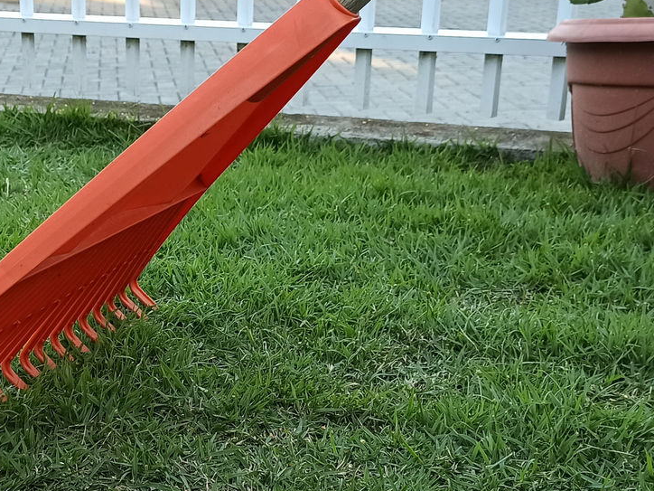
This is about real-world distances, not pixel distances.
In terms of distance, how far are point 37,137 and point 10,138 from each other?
0.11 metres

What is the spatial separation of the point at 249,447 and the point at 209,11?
7.68 meters

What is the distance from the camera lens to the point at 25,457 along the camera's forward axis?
5.43ft

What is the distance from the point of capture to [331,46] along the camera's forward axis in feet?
5.13

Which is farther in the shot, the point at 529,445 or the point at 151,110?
the point at 151,110

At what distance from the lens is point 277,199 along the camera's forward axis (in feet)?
10.5

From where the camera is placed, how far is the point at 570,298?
258 centimetres

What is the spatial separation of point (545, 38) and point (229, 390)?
2497 mm

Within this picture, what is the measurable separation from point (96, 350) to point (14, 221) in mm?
933

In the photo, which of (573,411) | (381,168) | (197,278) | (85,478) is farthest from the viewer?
(381,168)

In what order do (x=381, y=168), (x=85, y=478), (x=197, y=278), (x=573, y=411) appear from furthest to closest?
(x=381, y=168), (x=197, y=278), (x=573, y=411), (x=85, y=478)

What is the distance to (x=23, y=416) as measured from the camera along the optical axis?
1777 millimetres

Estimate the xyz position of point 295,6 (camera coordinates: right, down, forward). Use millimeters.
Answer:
(-53, -356, 1540)

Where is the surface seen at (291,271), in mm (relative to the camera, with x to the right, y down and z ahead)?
(-98, 69, 2627)

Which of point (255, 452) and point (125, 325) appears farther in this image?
point (125, 325)

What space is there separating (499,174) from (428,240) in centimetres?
81

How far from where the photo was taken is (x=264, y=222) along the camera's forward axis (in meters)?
2.96

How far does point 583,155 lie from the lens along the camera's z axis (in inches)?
140

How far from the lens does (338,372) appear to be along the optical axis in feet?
6.93

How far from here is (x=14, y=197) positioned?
3.14 m

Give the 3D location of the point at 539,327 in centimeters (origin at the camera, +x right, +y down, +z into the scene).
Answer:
(46, 19, 234)

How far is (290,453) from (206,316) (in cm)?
59

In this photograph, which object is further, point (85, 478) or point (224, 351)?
point (224, 351)
